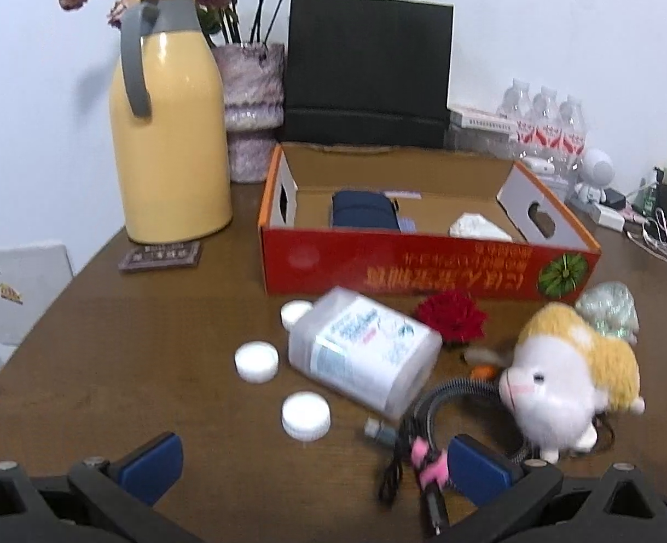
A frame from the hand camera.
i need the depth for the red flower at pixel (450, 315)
It's about 300 mm away.

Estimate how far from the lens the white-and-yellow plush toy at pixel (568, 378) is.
200 mm.

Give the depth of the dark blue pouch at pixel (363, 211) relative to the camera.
The camera is 425 mm from the dark blue pouch at pixel (363, 211).

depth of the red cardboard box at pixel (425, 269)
I'd estimate 351 mm.

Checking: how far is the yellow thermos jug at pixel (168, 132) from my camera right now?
398 mm or so.

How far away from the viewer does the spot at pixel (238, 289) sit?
374 mm or so.

